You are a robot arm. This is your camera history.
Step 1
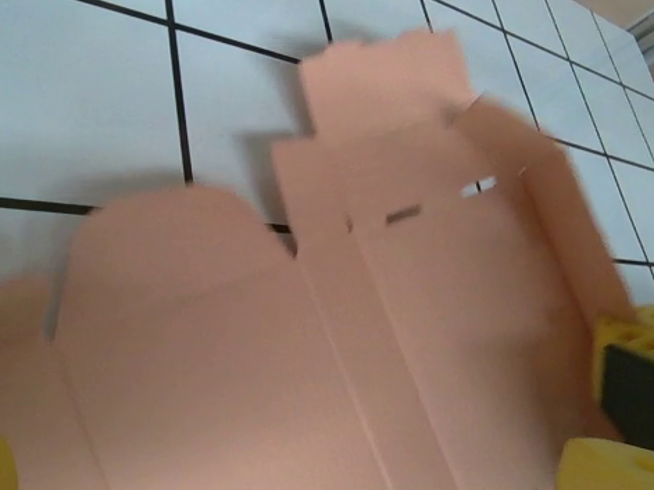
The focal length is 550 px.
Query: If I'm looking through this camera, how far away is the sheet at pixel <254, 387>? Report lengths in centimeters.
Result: 20.4 cm
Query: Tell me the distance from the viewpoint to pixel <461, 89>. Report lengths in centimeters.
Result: 29.6 cm
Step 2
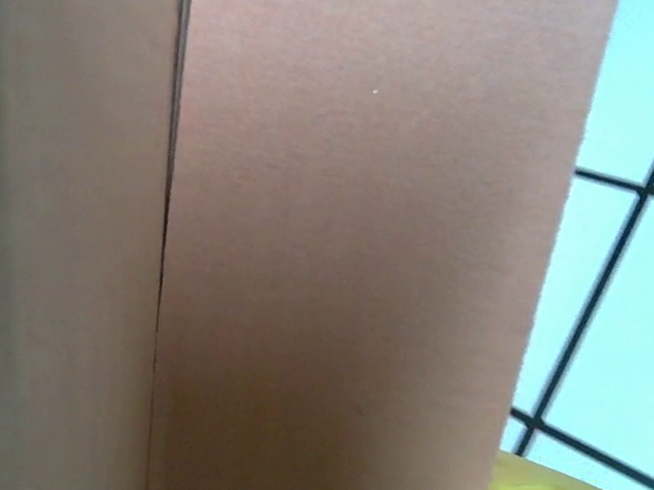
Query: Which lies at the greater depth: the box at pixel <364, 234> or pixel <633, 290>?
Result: Pixel <633, 290>
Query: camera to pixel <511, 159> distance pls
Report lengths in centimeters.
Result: 5.4 cm
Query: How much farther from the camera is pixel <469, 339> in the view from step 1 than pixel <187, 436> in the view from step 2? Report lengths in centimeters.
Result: 20.2 cm
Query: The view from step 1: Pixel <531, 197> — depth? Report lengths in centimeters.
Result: 28.9 cm
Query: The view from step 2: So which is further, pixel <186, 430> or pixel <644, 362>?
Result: Pixel <644, 362>
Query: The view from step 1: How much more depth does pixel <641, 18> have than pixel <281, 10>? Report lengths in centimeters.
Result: 40.2 cm
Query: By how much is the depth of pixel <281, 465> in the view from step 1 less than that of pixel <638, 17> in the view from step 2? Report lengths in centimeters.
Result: 5.0 cm
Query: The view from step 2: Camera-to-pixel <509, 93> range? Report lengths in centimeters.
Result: 5.3 cm
